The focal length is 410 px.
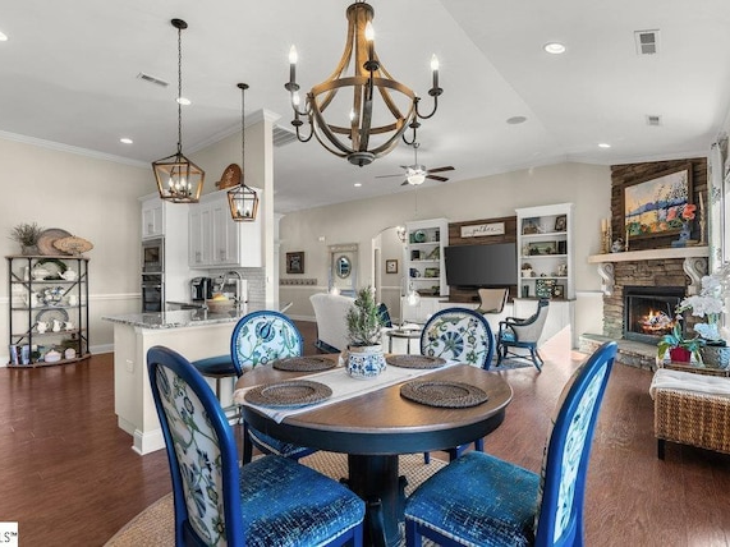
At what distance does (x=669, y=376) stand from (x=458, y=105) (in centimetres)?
316

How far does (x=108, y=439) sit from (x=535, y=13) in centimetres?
420

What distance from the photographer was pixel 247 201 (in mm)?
4049

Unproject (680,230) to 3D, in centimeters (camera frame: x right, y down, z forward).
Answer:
(406, -55, 547)

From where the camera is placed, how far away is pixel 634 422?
3.52 m

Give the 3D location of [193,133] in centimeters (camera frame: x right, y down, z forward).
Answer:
(-214, -175, 511)

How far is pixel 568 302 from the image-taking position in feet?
21.7

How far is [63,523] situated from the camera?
1.98 metres

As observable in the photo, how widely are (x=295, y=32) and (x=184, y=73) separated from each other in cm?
124

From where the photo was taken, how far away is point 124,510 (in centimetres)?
211

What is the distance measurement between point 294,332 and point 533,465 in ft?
5.67

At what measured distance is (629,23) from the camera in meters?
2.78

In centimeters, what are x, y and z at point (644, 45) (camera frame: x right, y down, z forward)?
(198, -161, 300)

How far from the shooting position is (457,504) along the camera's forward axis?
1.36 metres

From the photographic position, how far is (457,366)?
6.96 ft

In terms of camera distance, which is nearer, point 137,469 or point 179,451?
point 179,451

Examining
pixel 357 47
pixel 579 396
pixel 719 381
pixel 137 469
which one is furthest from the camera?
pixel 719 381

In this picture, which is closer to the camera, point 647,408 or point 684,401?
point 684,401

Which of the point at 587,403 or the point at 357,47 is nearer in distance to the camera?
the point at 587,403

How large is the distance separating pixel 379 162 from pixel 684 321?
188 inches

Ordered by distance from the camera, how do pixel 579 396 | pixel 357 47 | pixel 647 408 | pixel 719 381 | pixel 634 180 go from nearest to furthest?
pixel 579 396 < pixel 357 47 < pixel 719 381 < pixel 647 408 < pixel 634 180

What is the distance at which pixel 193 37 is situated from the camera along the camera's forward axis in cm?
313

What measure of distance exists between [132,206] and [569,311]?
23.2 feet
